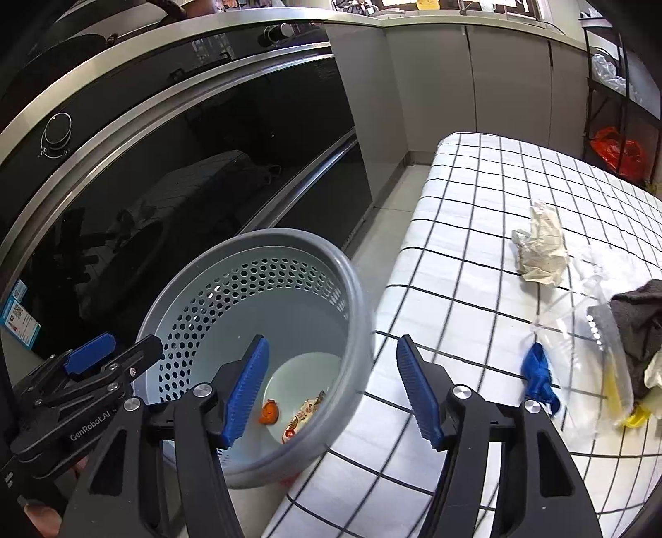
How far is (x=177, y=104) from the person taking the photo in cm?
26.0

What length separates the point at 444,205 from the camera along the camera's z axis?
26.5cm

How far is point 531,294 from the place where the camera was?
0.552 ft

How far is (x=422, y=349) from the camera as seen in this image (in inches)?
6.76

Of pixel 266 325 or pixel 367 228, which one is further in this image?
pixel 367 228

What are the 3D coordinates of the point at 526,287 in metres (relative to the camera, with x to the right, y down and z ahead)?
(0.168, 0.005, 0.173)

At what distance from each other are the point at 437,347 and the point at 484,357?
0.04 m

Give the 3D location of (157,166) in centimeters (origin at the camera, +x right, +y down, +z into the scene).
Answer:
(-25.0, -16.5, 27.3)

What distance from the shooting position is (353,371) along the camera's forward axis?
0.16m

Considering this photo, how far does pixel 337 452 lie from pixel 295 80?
24.98 inches

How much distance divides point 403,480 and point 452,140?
493mm

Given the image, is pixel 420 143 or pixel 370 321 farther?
pixel 420 143

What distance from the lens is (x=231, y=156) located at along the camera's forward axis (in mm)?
377

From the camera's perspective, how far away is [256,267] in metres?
0.32

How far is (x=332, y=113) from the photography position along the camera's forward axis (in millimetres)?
570

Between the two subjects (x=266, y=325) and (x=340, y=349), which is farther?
(x=340, y=349)

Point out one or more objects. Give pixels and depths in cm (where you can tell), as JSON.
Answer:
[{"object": "pale snack wrapper", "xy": [304, 414]}, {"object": "dark cloth", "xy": [637, 315]}, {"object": "checked cloth", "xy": [455, 248], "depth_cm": 22.1}, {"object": "red bag", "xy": [617, 153]}, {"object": "black glass oven door", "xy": [166, 186]}, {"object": "grey perforated basket", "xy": [265, 238], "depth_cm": 28.1}]

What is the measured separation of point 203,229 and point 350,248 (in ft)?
1.84
